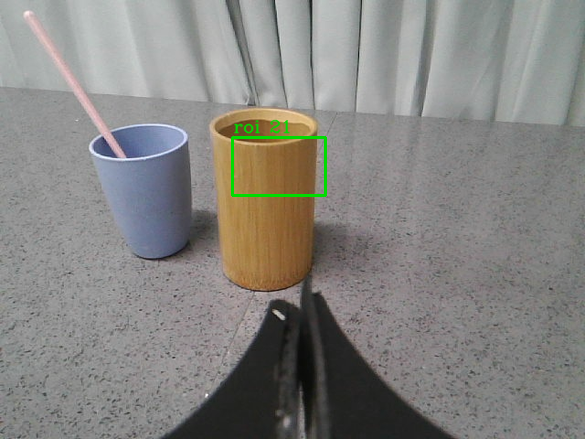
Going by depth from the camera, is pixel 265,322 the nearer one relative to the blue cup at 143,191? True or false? True
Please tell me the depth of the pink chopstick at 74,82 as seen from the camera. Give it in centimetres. Approximately 36.8 cm
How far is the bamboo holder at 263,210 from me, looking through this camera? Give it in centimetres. Approximately 33.2 cm
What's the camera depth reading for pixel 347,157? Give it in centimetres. Approximately 60.8 cm
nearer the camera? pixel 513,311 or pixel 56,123 Pixel 513,311
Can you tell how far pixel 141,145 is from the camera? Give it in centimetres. Approximately 41.2 cm
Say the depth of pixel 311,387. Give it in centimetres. Approximately 8.5 cm
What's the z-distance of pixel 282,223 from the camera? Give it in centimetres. Approximately 34.1 cm
